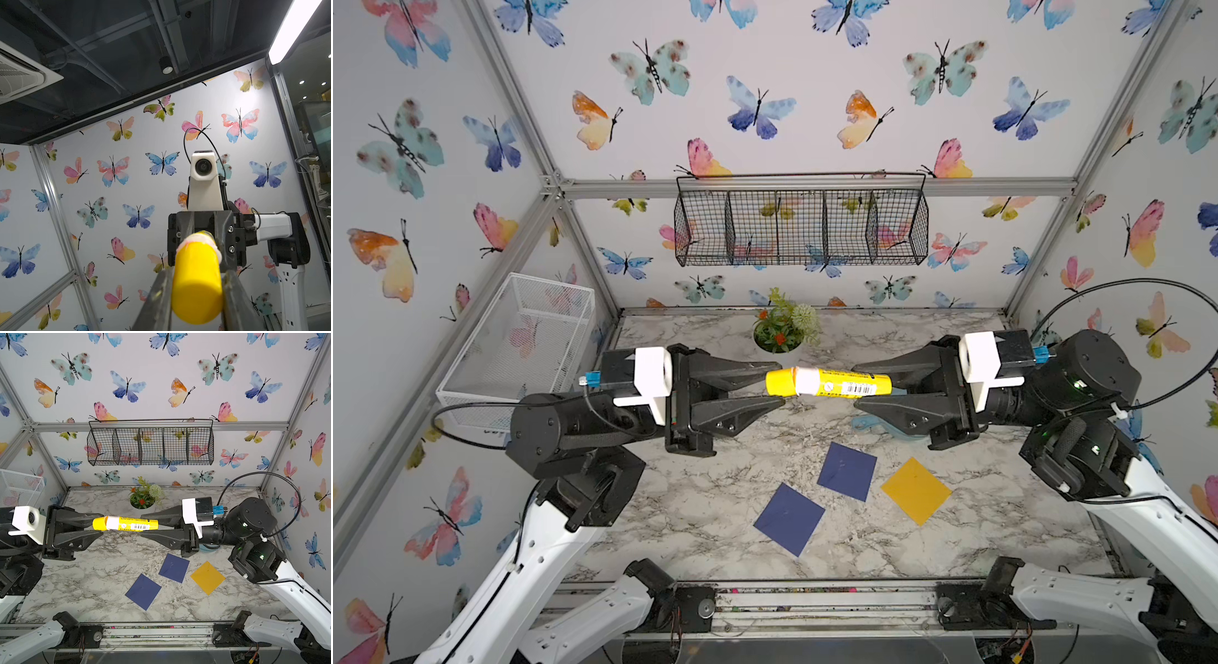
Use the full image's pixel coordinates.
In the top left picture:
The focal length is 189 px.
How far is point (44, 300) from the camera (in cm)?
67.8
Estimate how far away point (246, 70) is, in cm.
73.8
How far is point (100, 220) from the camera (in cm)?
82.1
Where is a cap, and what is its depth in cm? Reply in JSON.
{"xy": [197, 288], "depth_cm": 7.8}
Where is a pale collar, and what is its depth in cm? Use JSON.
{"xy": [197, 240], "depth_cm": 10.3}
